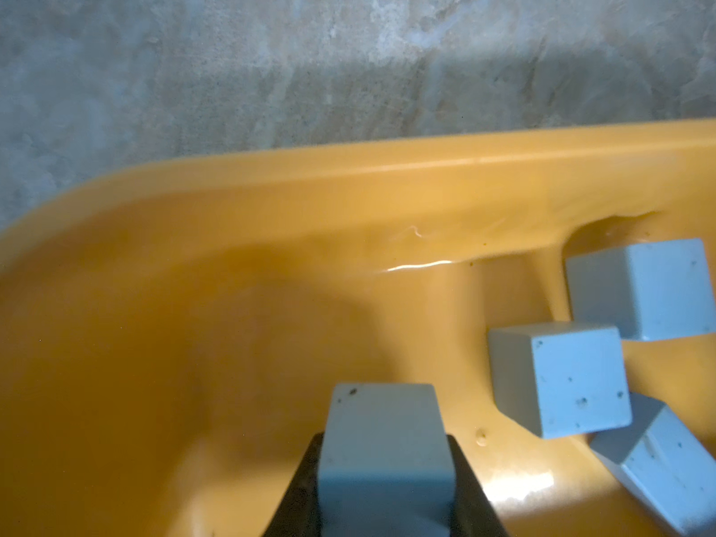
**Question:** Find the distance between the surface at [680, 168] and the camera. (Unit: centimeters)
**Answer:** The camera is 7.1 cm from the surface at [680, 168].

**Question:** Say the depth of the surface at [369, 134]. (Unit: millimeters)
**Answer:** 127 mm or so.

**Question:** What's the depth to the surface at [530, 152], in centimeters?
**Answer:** I'd say 5.9 cm.

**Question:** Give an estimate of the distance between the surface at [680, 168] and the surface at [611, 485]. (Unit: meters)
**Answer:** ~0.117 m

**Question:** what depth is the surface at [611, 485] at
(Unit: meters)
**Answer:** That's 0.114 m.

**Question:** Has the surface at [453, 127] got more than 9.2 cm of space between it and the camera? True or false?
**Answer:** true

